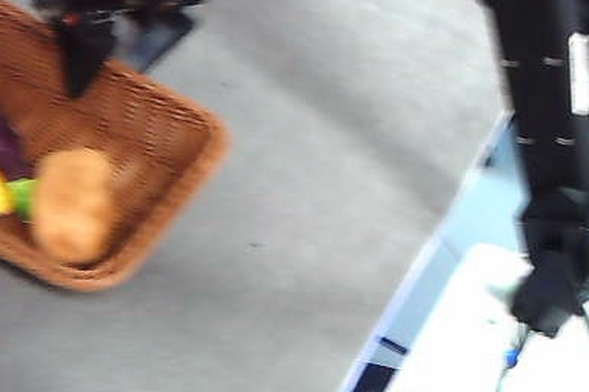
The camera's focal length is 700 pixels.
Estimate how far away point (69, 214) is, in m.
0.510
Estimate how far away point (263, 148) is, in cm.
66.6
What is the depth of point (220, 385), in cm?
53.6
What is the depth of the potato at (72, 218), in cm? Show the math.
Real span ~ 9.2 cm
Opposite edges: (66, 263), (84, 148)
Span in the image = sqrt((84 - 66)**2 + (263 - 148)**2) = 116 px
Distance from the camera = focal length * real span / span in the image = 700 * 9.2 / 116 = 55.5 cm
